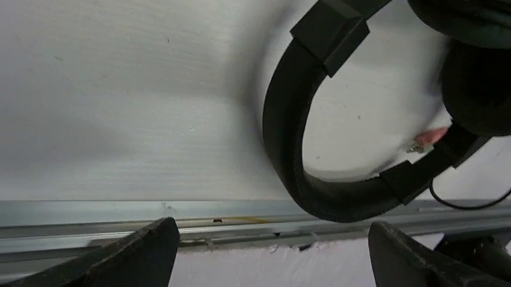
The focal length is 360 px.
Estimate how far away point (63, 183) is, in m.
0.168
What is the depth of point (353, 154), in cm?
25.7
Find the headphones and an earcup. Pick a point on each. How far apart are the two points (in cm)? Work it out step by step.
Headphones: pixel (508, 13), depth ~ 14.9 cm
Earcup: pixel (466, 20), depth ~ 15.4 cm
Gap across the image ~ 1.5 cm
Depth gap = 15.4 - 14.9 = 0.5 cm
Total distance = sqrt(gap across the image**2 + depth gap**2) = sqrt(1.5**2 + 0.5**2) = 1.6 cm
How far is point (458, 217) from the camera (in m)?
0.418
